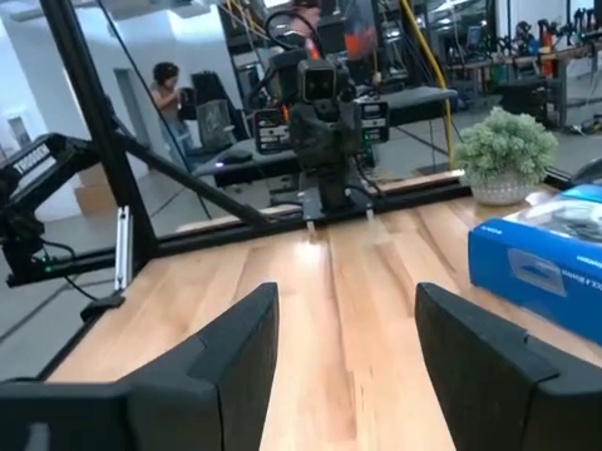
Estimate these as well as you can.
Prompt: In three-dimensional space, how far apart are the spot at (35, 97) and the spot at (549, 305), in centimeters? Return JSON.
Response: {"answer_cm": 603.9}

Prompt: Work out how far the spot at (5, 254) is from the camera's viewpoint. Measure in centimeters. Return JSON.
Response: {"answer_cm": 77.0}

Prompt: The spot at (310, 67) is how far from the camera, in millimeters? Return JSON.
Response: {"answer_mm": 531}

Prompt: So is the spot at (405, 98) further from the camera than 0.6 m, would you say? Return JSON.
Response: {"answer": true}

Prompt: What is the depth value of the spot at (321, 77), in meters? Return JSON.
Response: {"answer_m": 0.537}

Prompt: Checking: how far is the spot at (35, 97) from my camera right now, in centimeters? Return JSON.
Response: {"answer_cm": 502.9}

